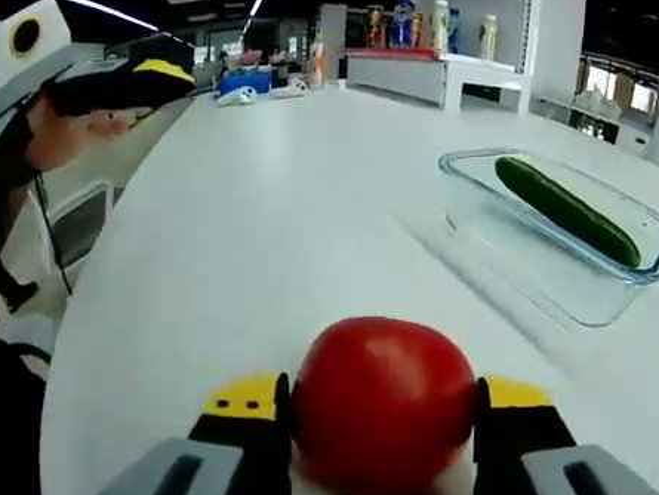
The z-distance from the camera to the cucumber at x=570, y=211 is 0.21 m.
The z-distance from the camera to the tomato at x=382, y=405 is 0.08 m.
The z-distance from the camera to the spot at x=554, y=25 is 1.73 m.
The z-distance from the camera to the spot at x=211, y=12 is 5.11 m.
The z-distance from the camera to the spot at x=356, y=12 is 5.56 m.
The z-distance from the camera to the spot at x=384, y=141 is 0.49 m.
